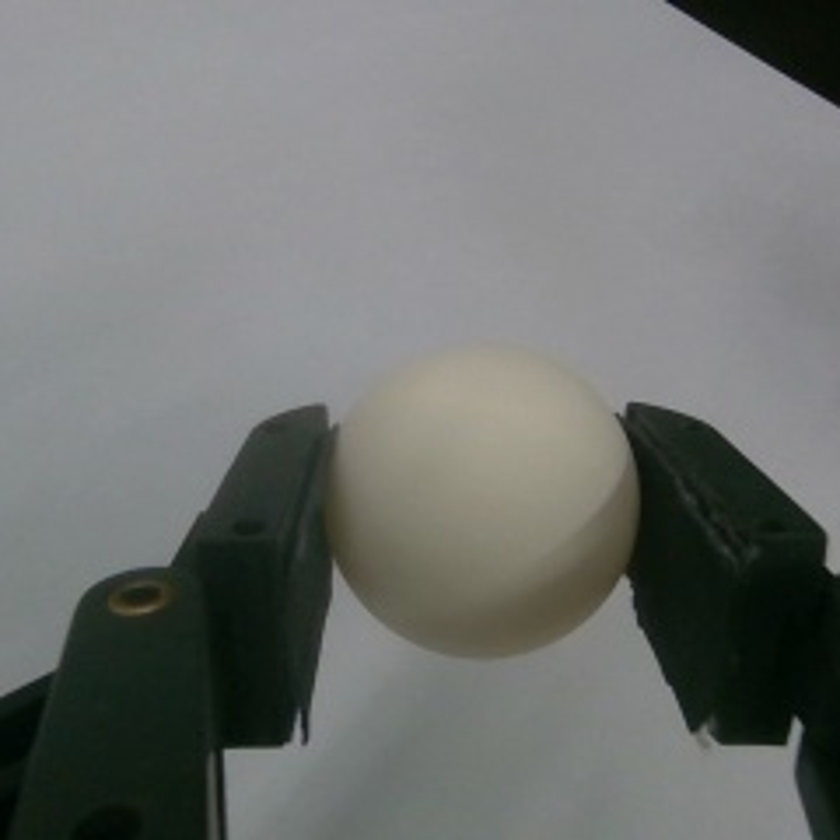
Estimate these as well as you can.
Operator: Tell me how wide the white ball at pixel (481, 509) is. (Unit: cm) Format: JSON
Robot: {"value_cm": 3.4}
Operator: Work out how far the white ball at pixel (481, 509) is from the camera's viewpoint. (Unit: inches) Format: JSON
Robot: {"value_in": 2.9}
